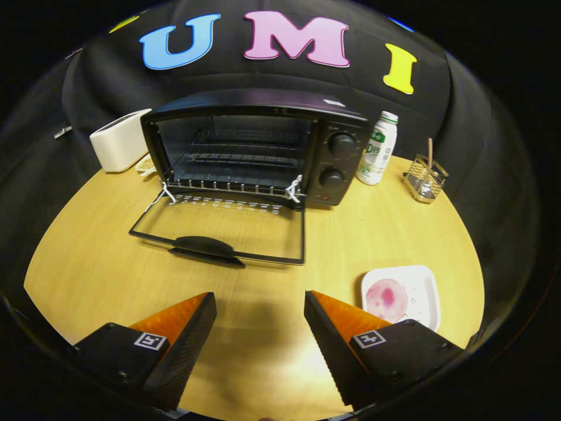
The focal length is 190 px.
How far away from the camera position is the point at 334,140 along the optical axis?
22.9cm

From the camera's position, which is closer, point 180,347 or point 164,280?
point 180,347

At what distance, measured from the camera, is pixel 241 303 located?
8.32 inches

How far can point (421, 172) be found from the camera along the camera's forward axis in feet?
1.339

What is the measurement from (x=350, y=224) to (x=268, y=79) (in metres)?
0.588

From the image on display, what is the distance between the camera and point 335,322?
9.1 centimetres

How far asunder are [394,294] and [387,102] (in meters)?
0.763

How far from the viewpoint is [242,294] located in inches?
8.69

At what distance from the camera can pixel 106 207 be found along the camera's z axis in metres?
0.305

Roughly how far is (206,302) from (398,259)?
0.305 meters

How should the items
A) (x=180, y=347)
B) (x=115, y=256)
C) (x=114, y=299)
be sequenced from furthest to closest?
(x=115, y=256)
(x=114, y=299)
(x=180, y=347)

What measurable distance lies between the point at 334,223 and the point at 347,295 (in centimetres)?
14.6

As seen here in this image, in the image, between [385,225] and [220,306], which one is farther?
[385,225]

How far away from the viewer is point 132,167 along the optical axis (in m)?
0.412

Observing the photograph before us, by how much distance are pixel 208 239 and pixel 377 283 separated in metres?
0.249

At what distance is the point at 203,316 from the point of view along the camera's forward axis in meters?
0.100

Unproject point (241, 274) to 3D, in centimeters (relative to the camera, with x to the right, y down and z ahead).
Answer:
(-5.2, 10.0, 24.2)

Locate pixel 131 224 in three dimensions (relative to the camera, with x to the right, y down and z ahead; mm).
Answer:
(-278, 28, 281)

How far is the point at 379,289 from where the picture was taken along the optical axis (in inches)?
9.04

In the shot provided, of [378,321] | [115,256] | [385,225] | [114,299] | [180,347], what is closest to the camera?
[180,347]

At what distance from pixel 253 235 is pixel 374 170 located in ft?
1.061

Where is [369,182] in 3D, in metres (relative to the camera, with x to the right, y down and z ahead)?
(0.216, -0.078, 0.424)
